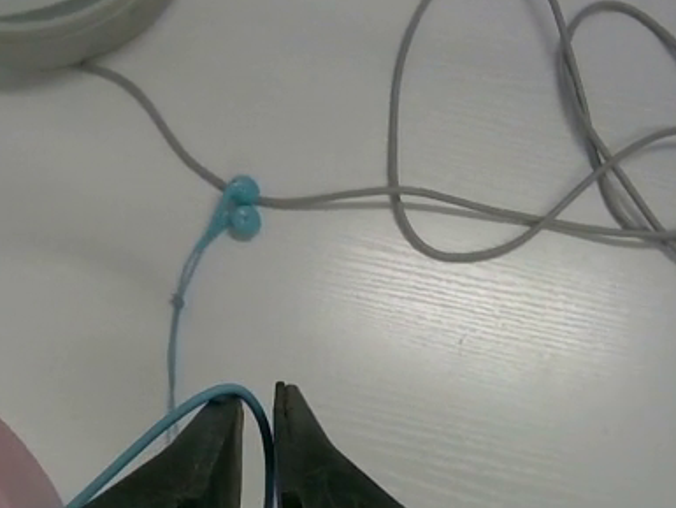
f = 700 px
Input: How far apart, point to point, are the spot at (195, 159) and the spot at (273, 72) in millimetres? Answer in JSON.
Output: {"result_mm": 67}
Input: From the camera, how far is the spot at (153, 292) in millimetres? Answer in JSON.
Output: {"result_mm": 361}
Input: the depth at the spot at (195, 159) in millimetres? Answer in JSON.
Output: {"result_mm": 384}
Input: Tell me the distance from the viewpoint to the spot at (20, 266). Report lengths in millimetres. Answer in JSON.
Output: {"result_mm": 362}
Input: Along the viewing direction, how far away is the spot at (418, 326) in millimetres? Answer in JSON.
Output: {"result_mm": 361}
